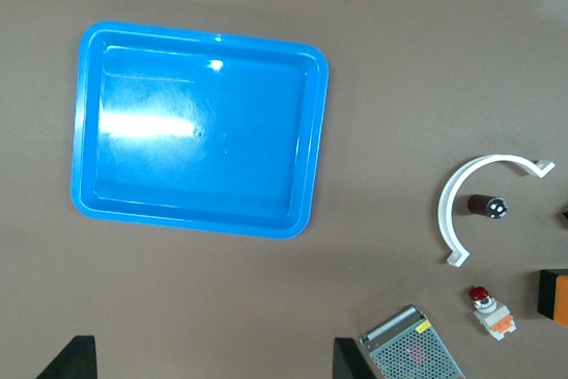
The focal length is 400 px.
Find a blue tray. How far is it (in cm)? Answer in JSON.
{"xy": [198, 125], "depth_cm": 57.1}
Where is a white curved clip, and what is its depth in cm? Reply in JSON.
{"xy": [539, 168], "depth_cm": 57.1}
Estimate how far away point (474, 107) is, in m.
0.575
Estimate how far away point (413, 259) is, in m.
0.603
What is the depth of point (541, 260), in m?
0.607
